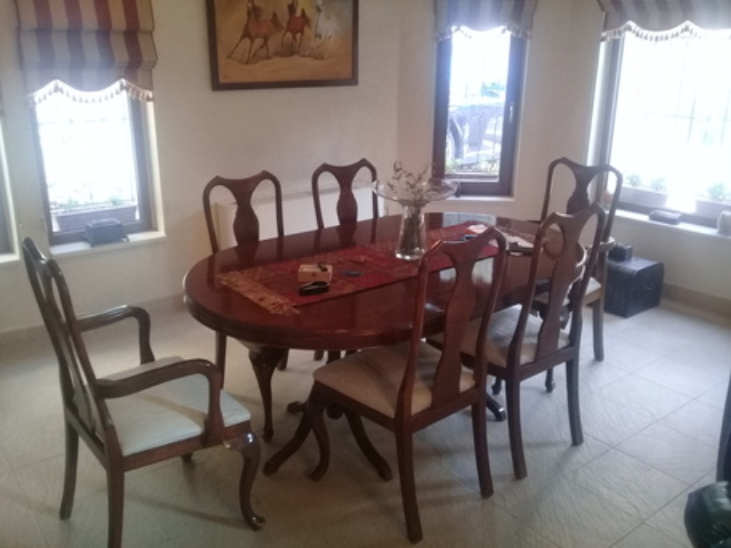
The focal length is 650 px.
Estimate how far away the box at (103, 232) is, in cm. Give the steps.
Opposite edges: (84, 235), (125, 228)
True span ≈ 23.2 cm
Span in the image = √((125 − 84)² + (235 − 228)²) = 42 px
Distance from the camera = focal length × true span ÷ span in the image = 650 × 23.2 ÷ 42 = 359.0 cm
